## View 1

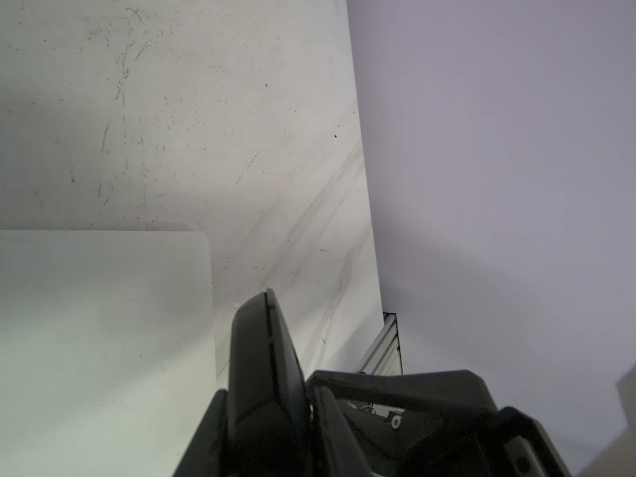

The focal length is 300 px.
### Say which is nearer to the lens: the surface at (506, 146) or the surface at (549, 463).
The surface at (549, 463)

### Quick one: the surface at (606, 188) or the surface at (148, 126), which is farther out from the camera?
The surface at (606, 188)

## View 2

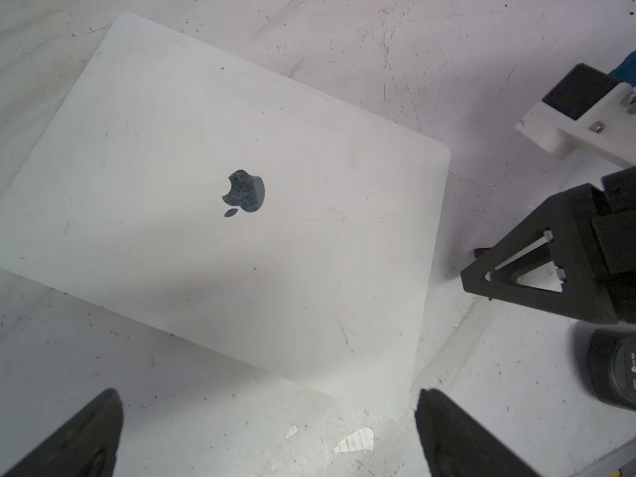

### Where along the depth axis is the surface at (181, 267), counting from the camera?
About 19.3 cm

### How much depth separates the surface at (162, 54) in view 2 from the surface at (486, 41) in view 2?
About 11.6 cm

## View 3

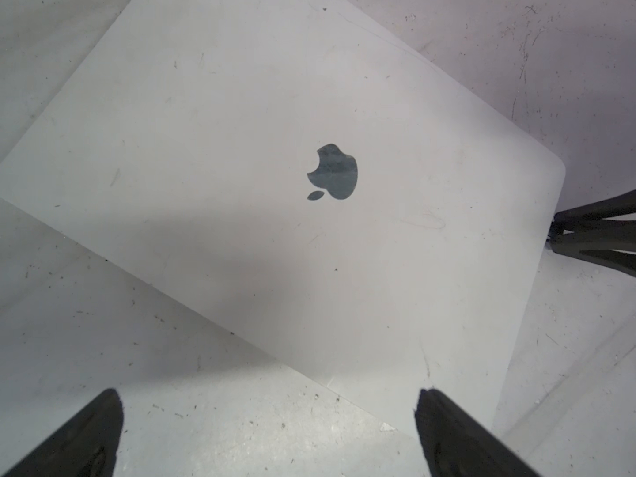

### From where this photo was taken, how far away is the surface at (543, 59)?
About 27.8 cm

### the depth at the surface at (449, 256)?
About 20.5 cm

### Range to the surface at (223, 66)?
About 17.8 cm

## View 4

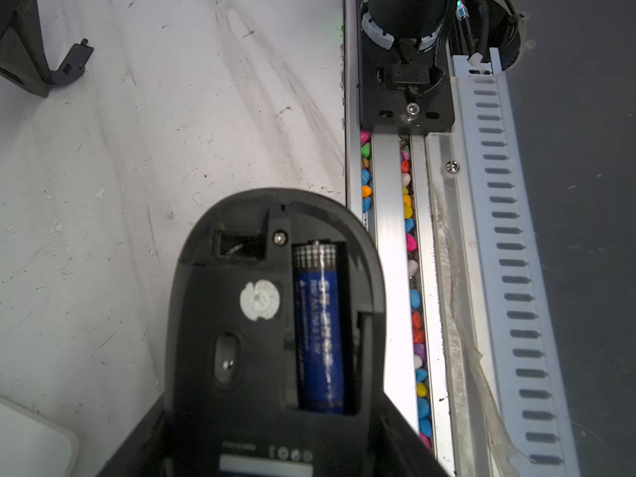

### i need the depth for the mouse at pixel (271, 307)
About 7.6 cm

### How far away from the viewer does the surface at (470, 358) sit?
About 20.6 cm

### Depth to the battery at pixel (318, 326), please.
About 7.9 cm

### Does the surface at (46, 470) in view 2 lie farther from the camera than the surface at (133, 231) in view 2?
No

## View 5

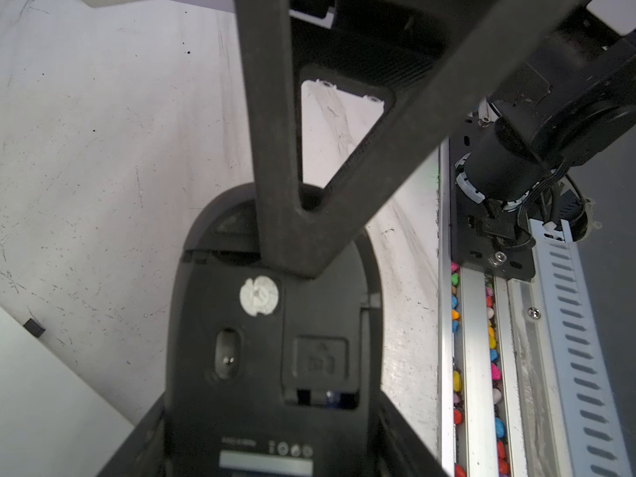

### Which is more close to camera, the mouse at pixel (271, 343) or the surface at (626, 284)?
The mouse at pixel (271, 343)

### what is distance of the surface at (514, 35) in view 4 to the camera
About 28.7 cm

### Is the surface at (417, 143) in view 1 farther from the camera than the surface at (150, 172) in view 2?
Yes

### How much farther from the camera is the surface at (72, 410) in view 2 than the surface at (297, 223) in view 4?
8.1 cm

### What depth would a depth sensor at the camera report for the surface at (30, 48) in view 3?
About 14.6 cm

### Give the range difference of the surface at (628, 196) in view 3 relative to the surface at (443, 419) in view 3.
About 11.6 cm

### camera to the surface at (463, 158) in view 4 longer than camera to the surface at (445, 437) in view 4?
Yes

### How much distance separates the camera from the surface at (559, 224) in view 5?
About 35.0 cm

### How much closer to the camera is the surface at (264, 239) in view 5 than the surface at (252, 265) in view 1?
22.5 cm

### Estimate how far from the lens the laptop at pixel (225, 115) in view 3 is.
About 17.3 cm

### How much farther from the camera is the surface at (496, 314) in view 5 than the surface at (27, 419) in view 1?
16.3 cm

